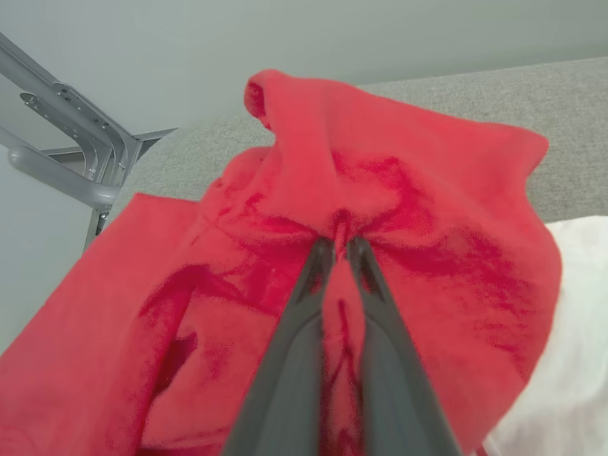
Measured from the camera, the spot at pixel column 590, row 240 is 128 millimeters away.
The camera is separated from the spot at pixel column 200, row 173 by 255 millimeters.
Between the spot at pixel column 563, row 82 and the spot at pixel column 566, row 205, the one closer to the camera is the spot at pixel column 566, row 205.
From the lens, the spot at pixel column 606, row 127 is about 163 millimeters away.
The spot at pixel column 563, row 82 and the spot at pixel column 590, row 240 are 107 millimeters apart.
